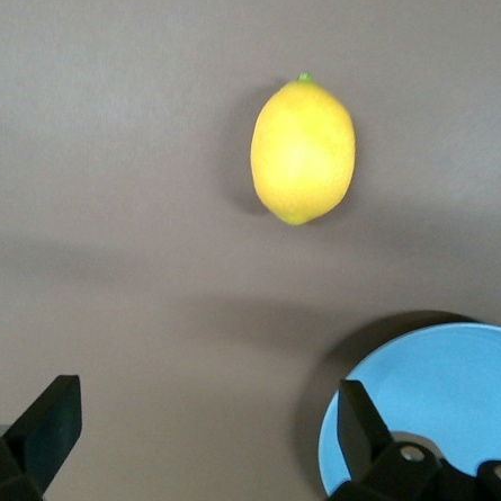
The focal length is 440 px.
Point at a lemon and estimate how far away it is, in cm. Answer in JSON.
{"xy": [303, 140], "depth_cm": 24.4}
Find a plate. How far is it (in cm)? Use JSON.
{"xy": [473, 387], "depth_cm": 33.6}
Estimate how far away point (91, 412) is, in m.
0.350
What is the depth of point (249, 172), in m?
0.313
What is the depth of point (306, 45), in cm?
29.6
